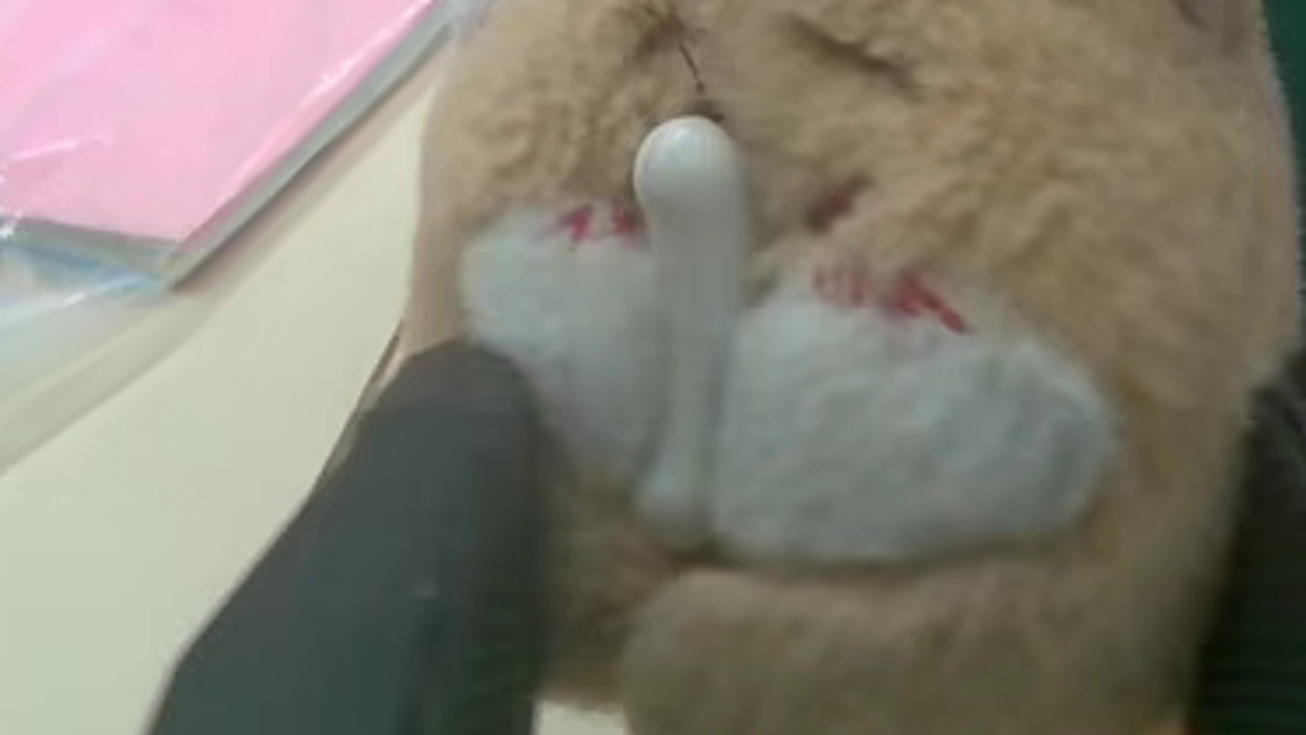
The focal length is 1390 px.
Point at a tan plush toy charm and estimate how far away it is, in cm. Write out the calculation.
Position in the image: (863, 166)
Endpoints: (516, 361), (1298, 239)
Size in the image = √((1298 - 516)² + (361 - 239)²) = 791 px
Physical size ≈ 4.9 cm
Depth = focal length × physical size / size in the image = 1390 × 4.9 / 791 = 8.6 cm
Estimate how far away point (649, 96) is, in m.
0.089
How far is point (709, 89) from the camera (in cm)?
8.7
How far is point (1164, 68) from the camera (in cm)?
8.2
